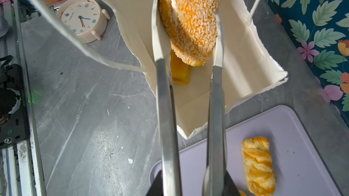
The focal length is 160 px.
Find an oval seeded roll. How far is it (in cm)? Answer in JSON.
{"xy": [189, 3], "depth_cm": 11.7}
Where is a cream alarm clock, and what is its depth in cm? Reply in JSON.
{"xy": [82, 18], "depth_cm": 45.0}
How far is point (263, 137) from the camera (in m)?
0.391
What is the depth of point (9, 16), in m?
0.483
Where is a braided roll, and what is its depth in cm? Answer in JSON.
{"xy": [258, 168], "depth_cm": 33.2}
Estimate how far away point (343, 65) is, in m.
0.382
